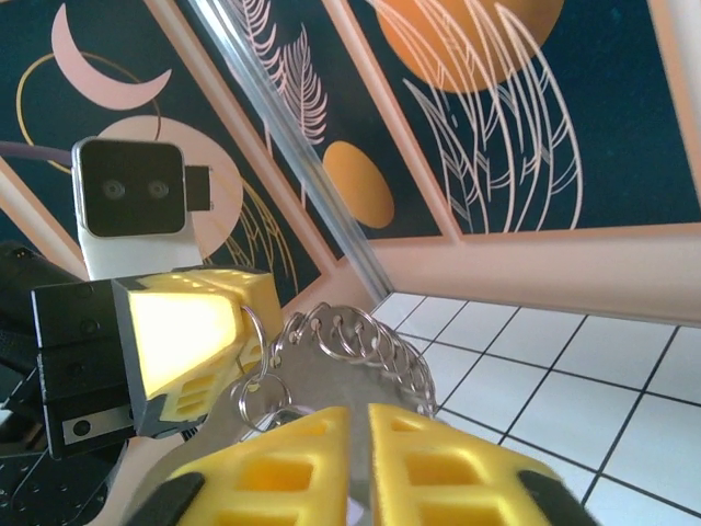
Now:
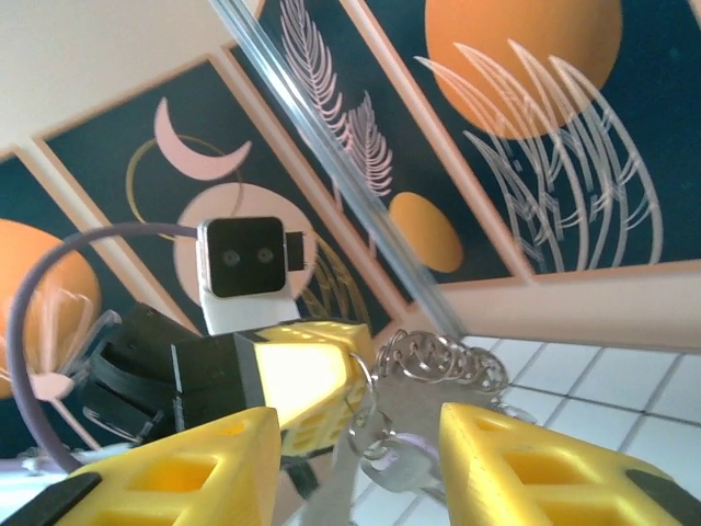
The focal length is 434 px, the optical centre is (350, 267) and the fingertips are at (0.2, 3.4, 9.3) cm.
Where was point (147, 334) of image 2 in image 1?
[16, 278]
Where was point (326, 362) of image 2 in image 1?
[213, 316]
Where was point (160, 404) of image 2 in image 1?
[33, 362]
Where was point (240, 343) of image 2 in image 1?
[116, 291]
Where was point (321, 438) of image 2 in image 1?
[213, 402]
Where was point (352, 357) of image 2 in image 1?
[243, 311]
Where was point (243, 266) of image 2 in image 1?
[130, 201]
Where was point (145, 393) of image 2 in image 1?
[8, 348]
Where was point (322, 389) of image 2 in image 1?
[207, 347]
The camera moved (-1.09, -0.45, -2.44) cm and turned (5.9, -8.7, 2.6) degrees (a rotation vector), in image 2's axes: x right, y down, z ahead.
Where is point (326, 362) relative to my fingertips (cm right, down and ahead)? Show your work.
Same point in image 1: (213, 316)
Lens distortion: small
With the camera's turn undone = (213, 316) rotated by (-5.9, 8.7, -2.6) degrees = (284, 364)
Disparity in x = 284 - 326 = -42 px
Pixels from centre = 284 - 350 = -66 px
Depth = (focal length · move right - pixels from centre · move ahead) / disparity = (434 · (-1.09) - (-66) · (-2.44)) / (-42) = (-473.06 - 161.04) / (-42) = -634.1 / (-42) = 15.1 cm
Right of the camera = (x - centre x) · depth / focal length = (326 - 350) · 15.1 / 434 = -0.8 cm
Down from the camera = (y - centre y) · depth / focal length = (362 - 267) · 15.1 / 434 = 3.3 cm
From the fingertips = (right, down, depth) - fingertips = (-0.8, 3.3, 15.1) - (0.2, 3.4, 9.3) = (-1.0, -0.1, 5.8) cm
Between the fingers? no
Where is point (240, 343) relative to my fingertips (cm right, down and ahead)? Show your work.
Same point in image 1: (116, 291)
Lens distortion: small
With the camera's turn undone = (116, 291) rotated by (-5.9, 8.7, -2.6) degrees = (195, 342)
Disparity in x = 195 - 240 = -45 px
Pixels from centre = 195 - 350 = -155 px
Depth = (focal length · move right - pixels from centre · move ahead) / disparity = (434 · (-1.09) - (-155) · (-2.44)) / (-45) = (-473.06 - 378.2) / (-45) = -851.26 / (-45) = 18.9 cm
Right of the camera = (x - centre x) · depth / focal length = (240 - 350) · 18.9 / 434 = -4.8 cm
Down from the camera = (y - centre y) · depth / focal length = (343 - 267) · 18.9 / 434 = 3.3 cm
From the fingertips = (right, down, depth) - fingertips = (-4.8, 3.3, 18.9) - (0.2, 3.4, 9.3) = (-5.0, -0.1, 9.6) cm
Between the fingers? no
